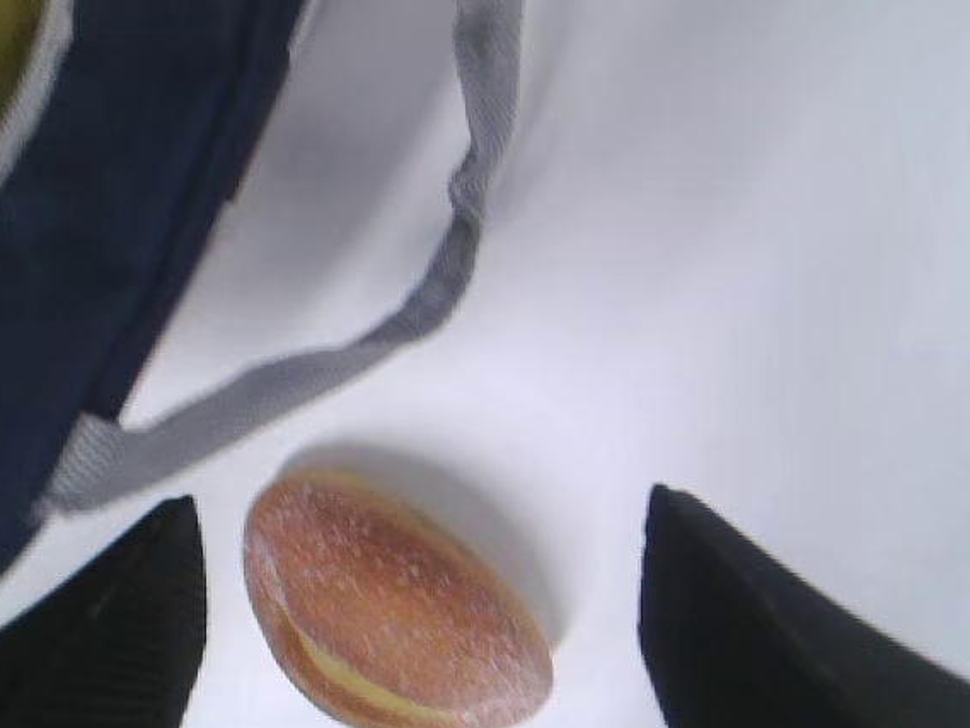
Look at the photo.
[INFO] depth to the strap @ (111, 461): 13.8 cm
[INFO] depth to the bread @ (387, 623): 24.8 cm
[INFO] longest extent of the bread @ (387, 623): 10.8 cm
[INFO] the bread @ (387, 623) physical width: 6.6 cm
